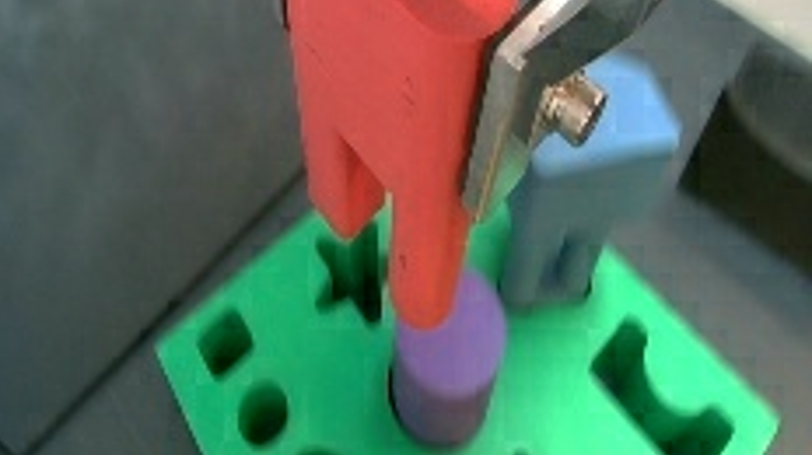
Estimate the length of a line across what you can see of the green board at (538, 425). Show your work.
Actual span ≈ 29.1 cm
Opposite edges: (190, 425), (775, 425)
Span in pixels = 775 − 190 = 585 px
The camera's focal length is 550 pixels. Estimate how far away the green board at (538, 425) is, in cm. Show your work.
Depth = focal length × actual span / span in pixels = 550 × 29.1 / 585 = 27.4 cm
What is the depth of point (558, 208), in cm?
23.8
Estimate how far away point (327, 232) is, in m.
0.334
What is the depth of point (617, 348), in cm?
31.0
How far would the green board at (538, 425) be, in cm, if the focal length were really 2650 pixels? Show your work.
Depth = focal length × actual span / span in pixels = 2650 × 29.1 / 585 = 131.8 cm
